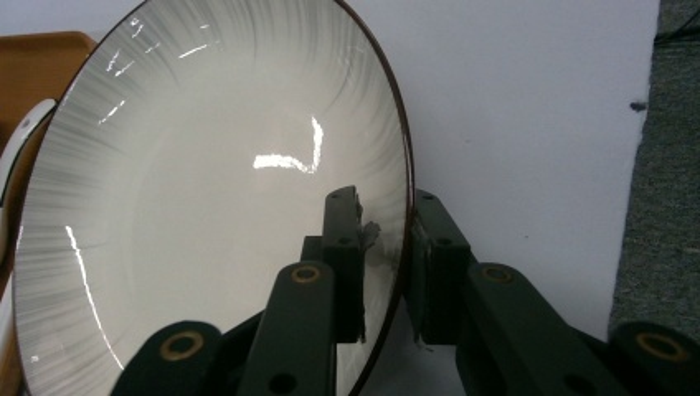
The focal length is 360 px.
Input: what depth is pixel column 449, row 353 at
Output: I'd say 106 millimetres.
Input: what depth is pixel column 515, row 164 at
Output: I'd say 108 millimetres.
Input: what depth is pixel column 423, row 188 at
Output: I'd say 119 millimetres.
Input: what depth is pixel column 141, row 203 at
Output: I'd say 166 millimetres.
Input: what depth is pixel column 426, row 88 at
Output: I'd say 125 millimetres.
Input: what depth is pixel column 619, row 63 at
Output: I'd say 101 millimetres.
